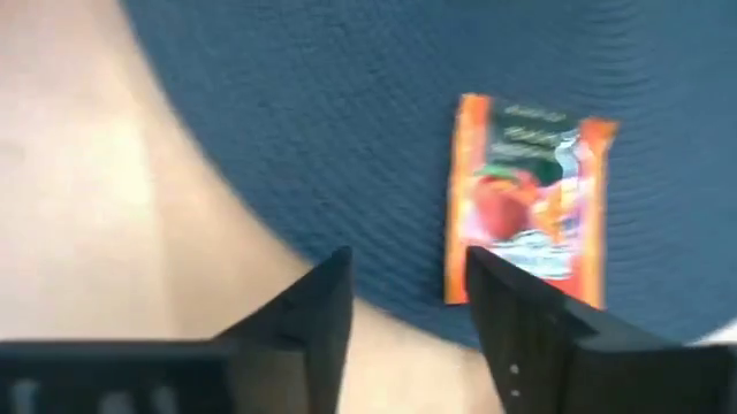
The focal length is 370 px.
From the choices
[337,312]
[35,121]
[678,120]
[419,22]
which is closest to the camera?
[337,312]

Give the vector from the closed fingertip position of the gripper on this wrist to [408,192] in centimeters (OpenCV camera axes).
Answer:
(0.4, -2.4, 2.6)

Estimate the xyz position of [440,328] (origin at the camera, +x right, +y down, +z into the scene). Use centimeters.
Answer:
(2.6, 4.4, 13.5)

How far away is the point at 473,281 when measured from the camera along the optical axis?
84 mm

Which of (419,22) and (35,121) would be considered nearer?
(35,121)

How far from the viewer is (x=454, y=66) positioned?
0.142m

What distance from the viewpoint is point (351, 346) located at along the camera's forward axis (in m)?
0.130

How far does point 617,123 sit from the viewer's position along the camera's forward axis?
157 mm

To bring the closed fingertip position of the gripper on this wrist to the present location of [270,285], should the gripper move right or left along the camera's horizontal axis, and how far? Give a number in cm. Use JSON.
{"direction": "left", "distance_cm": 4.3}

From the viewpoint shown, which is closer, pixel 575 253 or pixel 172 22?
pixel 172 22

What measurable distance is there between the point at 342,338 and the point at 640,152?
0.154 metres

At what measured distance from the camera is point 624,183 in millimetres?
156

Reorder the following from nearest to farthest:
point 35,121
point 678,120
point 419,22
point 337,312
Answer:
point 337,312
point 35,121
point 419,22
point 678,120

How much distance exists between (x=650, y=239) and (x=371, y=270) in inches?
4.81

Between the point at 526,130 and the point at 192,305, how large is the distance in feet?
0.439

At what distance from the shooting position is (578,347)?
53 millimetres

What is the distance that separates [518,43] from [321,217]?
10.5 cm

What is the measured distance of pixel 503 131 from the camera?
0.140 metres

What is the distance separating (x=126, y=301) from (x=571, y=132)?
0.557 ft

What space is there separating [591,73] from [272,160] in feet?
0.446

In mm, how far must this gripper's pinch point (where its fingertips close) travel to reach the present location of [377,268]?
23

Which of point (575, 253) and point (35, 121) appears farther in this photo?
point (575, 253)

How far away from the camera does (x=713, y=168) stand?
168 millimetres

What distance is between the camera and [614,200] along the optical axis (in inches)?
6.07

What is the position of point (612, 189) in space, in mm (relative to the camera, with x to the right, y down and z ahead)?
(101, -8, 154)

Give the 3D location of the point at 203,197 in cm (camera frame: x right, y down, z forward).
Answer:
(-5.4, -0.3, 12.1)

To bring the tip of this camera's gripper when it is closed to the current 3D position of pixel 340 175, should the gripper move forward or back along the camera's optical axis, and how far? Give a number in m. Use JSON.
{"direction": "forward", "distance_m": 0.021}
